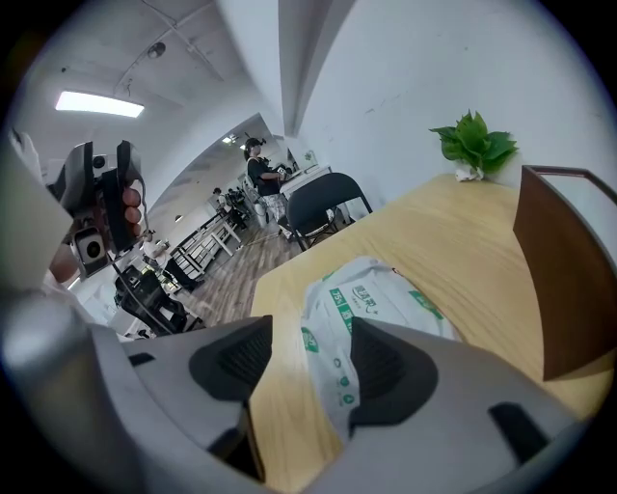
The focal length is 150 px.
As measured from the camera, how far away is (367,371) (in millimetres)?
70

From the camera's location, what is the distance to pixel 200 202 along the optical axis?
13.293ft

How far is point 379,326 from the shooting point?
74 mm

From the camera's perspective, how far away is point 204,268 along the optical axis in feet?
11.510

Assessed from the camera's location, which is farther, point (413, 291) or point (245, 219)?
point (245, 219)

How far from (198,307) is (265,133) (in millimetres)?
4889

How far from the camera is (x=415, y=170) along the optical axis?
0.440 meters

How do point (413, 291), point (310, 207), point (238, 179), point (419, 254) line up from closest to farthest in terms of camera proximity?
point (413, 291) → point (419, 254) → point (310, 207) → point (238, 179)

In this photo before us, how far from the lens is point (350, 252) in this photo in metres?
0.276

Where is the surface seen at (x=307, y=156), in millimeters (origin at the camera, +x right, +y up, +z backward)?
(-68, 1264, -1843)

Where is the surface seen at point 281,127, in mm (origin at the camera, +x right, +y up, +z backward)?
(-490, 1957, -1968)

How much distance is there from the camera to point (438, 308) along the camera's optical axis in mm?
123

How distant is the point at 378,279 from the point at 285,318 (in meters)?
0.160

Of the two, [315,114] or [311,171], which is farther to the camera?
[311,171]

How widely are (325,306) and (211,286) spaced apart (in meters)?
3.212

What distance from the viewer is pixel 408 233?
23.2 centimetres

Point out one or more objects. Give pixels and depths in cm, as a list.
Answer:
- pack [381, 314]: 11.9 cm

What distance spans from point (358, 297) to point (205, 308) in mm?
2728
